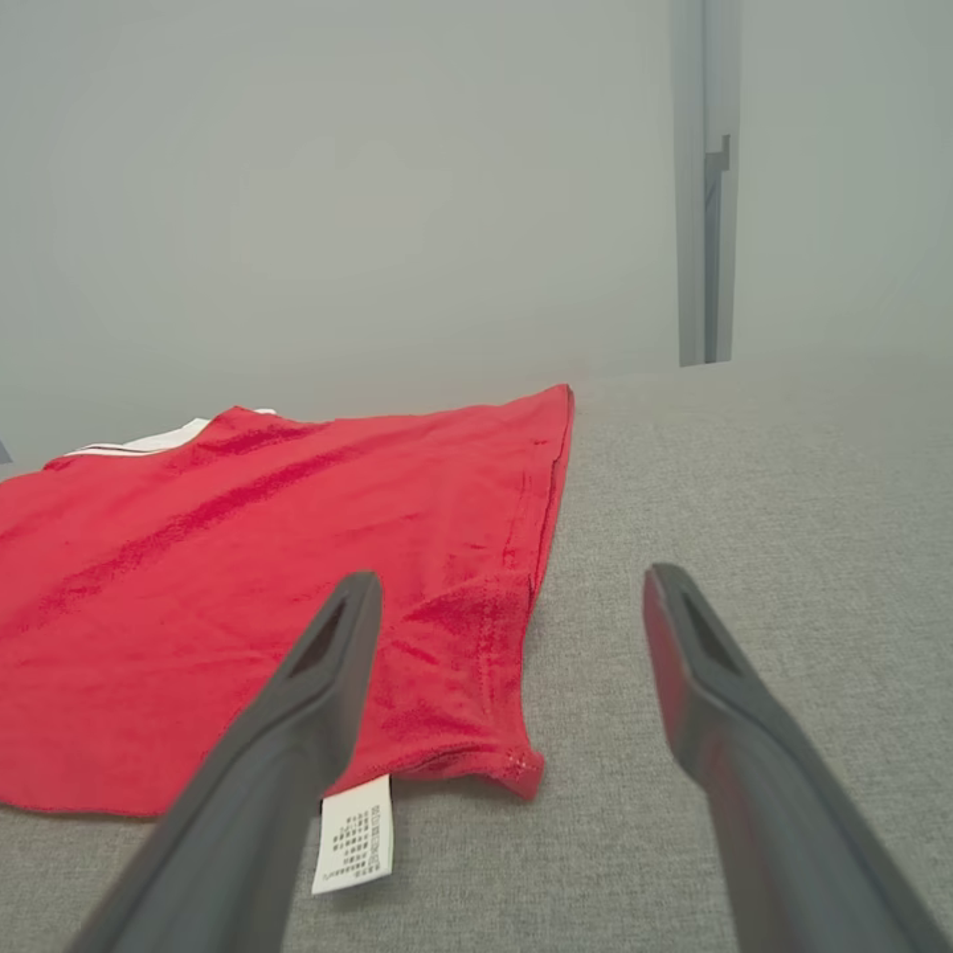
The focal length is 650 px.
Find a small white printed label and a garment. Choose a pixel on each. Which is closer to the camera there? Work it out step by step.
Small white printed label: at (354, 858), depth ≈ 19.5 cm
Garment: at (31, 666), depth ≈ 29.0 cm
Compare the depths: 19.5 < 29.0
Answer: small white printed label
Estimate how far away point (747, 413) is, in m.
0.42
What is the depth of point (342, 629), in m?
0.09
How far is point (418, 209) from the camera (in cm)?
75.0
